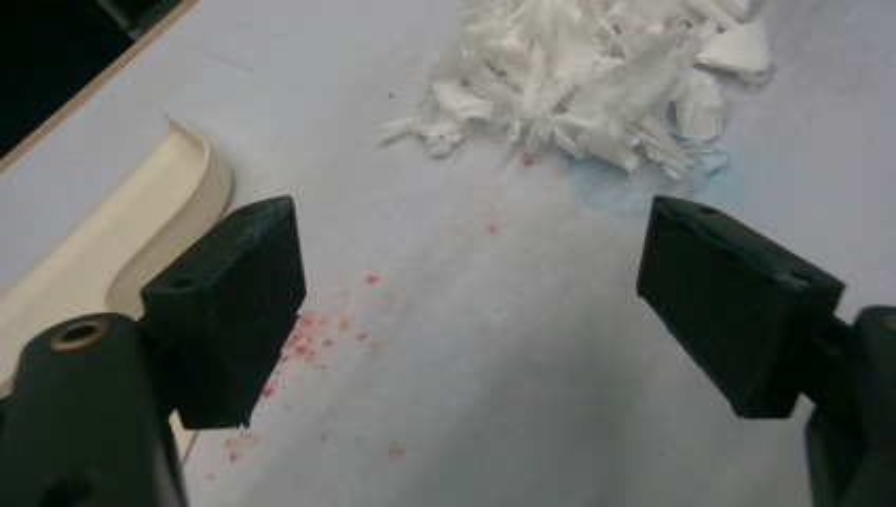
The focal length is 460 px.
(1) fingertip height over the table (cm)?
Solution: about 4.0 cm
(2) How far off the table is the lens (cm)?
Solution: about 12.5 cm
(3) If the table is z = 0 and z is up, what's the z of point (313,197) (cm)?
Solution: about 0.0 cm
